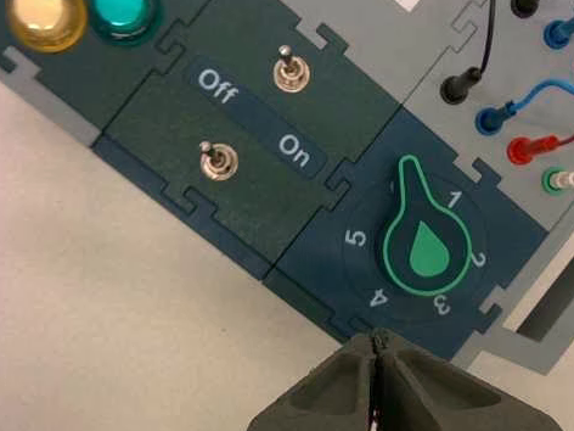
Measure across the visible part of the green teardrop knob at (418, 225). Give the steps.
Actual size ≈ 3.8 cm
Edges: (390, 220), (470, 236)
Size in pixels = √((470 − 390)² + (236 − 220)²) = 82 px
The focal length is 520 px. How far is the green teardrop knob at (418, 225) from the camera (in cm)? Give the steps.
Distance = focal length × actual size / size in pixels = 520 × 3.8 / 82 = 24.1 cm
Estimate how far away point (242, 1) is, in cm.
24.2
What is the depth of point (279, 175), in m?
0.249
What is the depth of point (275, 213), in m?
0.250
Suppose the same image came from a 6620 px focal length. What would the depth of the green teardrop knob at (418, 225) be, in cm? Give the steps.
Distance = focal length × actual size / size in pixels = 6620 × 3.8 / 82 = 306.8 cm
